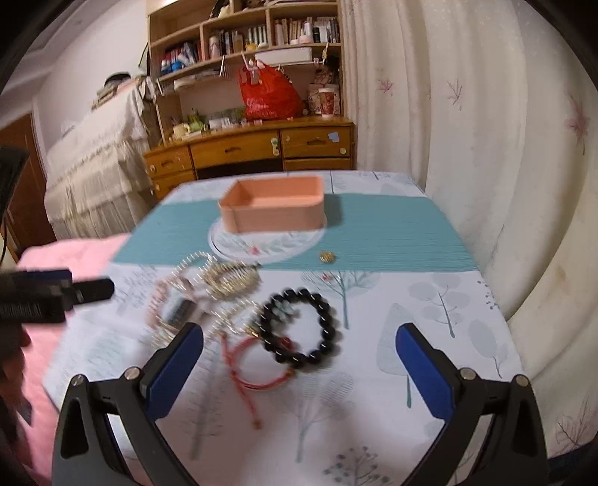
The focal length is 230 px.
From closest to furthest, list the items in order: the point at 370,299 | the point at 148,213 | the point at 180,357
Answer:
the point at 180,357
the point at 370,299
the point at 148,213

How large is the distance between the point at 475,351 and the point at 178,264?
419 mm

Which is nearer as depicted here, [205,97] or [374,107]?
[374,107]

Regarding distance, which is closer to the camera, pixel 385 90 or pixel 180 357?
pixel 180 357

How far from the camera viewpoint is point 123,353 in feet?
0.666

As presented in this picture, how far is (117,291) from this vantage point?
28.6 centimetres

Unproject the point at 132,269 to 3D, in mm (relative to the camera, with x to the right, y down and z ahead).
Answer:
(-295, 21, 325)

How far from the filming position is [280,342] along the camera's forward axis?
0.681ft

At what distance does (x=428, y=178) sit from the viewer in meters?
0.432

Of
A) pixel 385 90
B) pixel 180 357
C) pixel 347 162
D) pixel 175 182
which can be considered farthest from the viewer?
pixel 175 182

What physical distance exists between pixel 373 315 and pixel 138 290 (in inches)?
13.03

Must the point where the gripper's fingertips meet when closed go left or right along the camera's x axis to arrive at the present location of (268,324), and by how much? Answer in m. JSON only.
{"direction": "left", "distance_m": 0.033}

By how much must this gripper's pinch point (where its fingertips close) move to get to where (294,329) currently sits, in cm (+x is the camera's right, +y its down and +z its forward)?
(-0.7, 3.9, 10.0)

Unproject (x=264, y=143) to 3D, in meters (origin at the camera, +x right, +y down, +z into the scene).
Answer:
(-0.173, -0.556, 1.007)

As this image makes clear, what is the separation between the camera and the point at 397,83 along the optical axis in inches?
19.71

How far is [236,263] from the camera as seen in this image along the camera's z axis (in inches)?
12.14

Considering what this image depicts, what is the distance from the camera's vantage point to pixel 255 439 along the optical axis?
0.473 feet

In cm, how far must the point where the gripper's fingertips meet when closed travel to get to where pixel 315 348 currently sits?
9.8

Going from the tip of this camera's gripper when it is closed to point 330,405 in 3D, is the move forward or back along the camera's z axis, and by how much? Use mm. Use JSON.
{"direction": "forward", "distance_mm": 37}

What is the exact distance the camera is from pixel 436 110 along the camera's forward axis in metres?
0.316

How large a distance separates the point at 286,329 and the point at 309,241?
0.497ft

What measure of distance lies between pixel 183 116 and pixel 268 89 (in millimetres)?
822

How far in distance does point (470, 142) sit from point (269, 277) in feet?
1.224

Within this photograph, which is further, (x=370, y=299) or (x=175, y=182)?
(x=175, y=182)

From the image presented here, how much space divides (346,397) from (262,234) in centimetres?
27.4

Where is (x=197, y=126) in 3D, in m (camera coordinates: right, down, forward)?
(-0.676, -0.862, 1.221)

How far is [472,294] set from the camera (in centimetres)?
23.3
